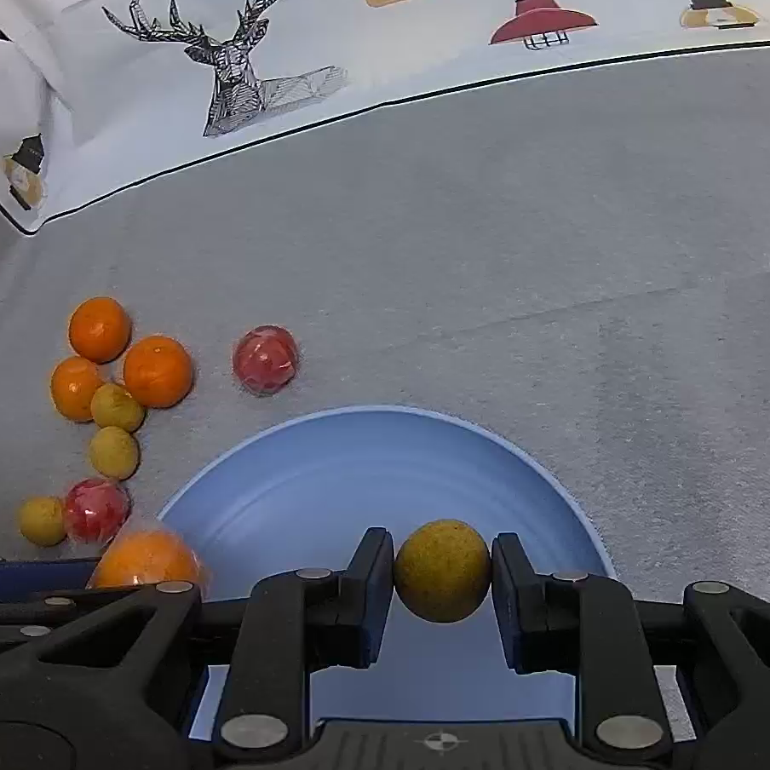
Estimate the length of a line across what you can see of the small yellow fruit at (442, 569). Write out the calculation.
Real span ≈ 2.3 cm
Opposite edges: (442, 520), (442, 623)
Span in the image = 623 − 520 = 103 px
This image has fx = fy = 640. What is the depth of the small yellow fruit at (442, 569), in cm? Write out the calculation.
Depth = focal length × real span / span in the image = 640 × 2.3 / 103 = 14.3 cm
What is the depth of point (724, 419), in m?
0.237
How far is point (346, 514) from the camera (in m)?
0.255
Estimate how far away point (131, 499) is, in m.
0.291
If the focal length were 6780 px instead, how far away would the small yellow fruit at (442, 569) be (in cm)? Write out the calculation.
Depth = focal length × real span / span in the image = 6780 × 2.3 / 103 = 151.4 cm
